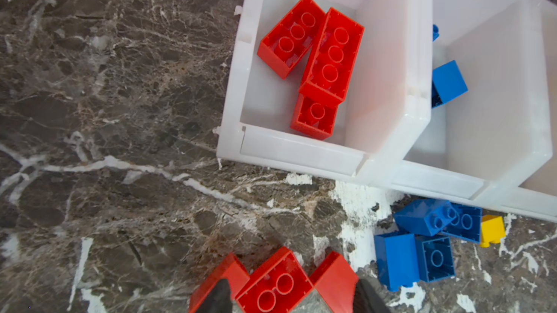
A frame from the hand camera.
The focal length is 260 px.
The real width of the blue lego at (397, 261) is roughly 3.5 centimetres.
Between the small yellow lego at (493, 223) and the red lego at (279, 286), the greater distance from the camera belongs to the small yellow lego.
A straight line from the blue lego at (397, 261) to the small yellow lego at (493, 223) would be 12.2 centimetres long.
Straight-line distance, the red lego at (279, 286) to the studded blue brick at (432, 247): 15.0 centimetres.
